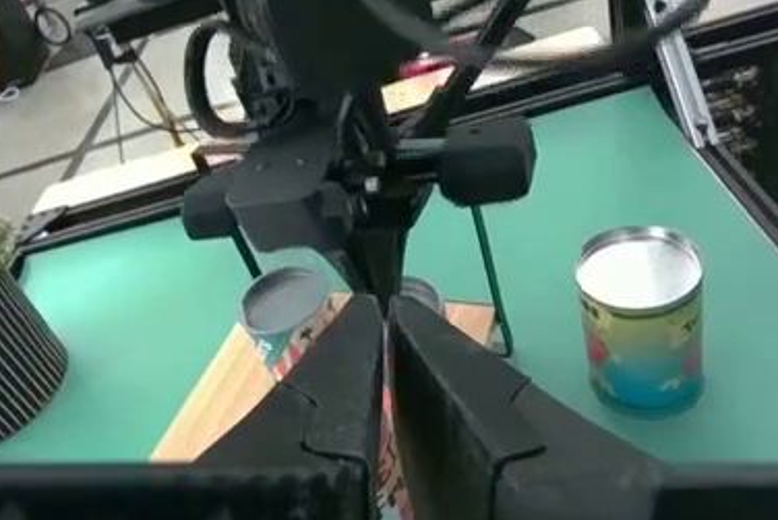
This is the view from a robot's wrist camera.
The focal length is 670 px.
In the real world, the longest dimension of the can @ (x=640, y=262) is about 0.112m.
